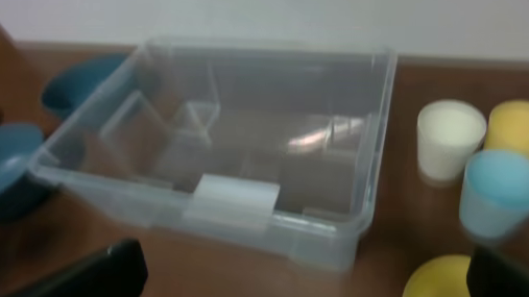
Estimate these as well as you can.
The axial distance from the jaws to the cup seen at (452, 121) is 13.0 inches.
To reach the cup seen at (452, 121), the hand has to go right.
